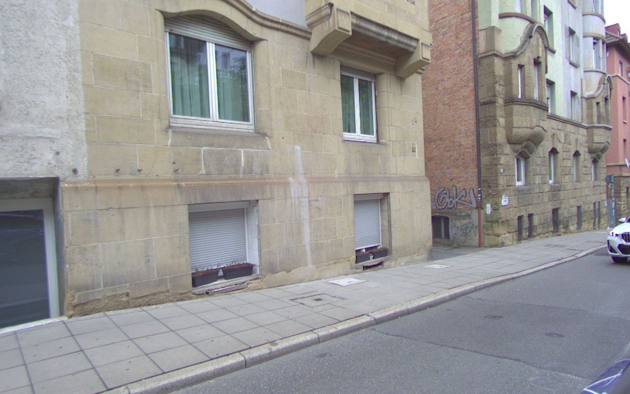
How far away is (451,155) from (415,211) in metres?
6.34

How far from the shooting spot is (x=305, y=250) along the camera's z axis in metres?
7.79

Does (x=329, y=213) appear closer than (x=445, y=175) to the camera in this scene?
Yes

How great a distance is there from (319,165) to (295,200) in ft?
3.54

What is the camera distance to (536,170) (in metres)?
17.1

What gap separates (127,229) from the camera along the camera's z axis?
5404 mm

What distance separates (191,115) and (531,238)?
1548 centimetres

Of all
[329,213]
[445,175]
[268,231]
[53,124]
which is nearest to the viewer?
[53,124]

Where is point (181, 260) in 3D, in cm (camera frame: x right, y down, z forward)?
(-214, 99, 596)

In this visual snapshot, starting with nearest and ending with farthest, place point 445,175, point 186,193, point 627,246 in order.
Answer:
point 186,193, point 627,246, point 445,175

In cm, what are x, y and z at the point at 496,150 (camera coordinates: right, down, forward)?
(670, -166, 1459)

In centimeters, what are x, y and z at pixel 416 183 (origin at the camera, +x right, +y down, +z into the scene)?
(278, -35, 1070)

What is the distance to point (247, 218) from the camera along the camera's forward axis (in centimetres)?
736

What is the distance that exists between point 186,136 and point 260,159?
59.8 inches

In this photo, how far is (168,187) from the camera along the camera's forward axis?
583 centimetres

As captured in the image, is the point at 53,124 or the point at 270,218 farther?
the point at 270,218

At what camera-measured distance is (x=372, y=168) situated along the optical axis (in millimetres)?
9547

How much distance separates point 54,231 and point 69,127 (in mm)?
1587

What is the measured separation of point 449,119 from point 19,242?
15.0 metres

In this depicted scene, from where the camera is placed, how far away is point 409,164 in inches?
419

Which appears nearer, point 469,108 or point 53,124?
point 53,124

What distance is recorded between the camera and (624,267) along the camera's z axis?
389 inches

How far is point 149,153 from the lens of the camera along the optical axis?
18.9 feet
